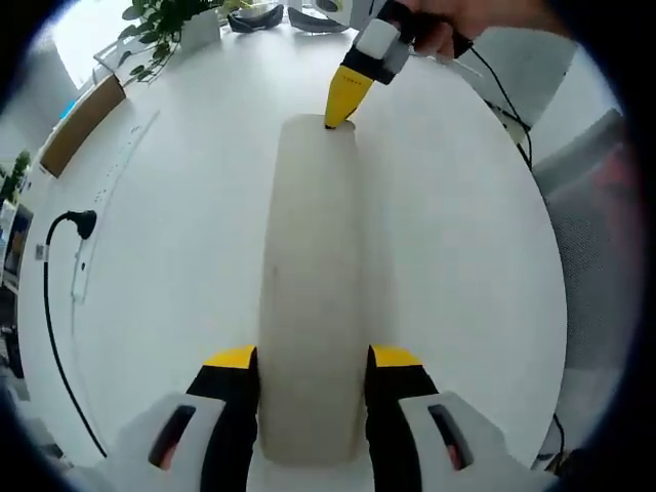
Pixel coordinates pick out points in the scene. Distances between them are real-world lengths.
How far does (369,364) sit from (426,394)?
0.04 m

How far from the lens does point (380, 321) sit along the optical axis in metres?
0.13

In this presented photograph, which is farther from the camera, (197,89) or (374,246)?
(197,89)

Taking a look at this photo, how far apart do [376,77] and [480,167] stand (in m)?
0.16

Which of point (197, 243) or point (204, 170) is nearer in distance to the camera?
point (197, 243)

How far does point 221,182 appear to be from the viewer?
6.49 inches

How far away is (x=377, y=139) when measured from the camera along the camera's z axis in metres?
0.18

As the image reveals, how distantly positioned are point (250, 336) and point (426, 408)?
0.11 metres

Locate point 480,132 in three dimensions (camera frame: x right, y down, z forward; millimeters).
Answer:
(220, -160, 207)

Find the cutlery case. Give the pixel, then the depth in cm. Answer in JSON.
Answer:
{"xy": [311, 297], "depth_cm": 10.3}

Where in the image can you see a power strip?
(103, 190)

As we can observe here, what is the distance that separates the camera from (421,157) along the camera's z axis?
0.18 m

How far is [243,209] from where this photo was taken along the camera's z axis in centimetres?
15.6

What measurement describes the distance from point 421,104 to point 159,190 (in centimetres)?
32.5

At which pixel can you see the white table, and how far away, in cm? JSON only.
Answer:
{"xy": [174, 236], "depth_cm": 14.8}

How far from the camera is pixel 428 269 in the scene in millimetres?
141

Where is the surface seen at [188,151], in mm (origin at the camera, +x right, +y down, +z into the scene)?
(-140, -102, 181)

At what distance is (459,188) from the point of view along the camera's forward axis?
169mm

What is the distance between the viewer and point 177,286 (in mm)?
135

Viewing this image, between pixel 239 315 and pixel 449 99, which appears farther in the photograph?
pixel 449 99
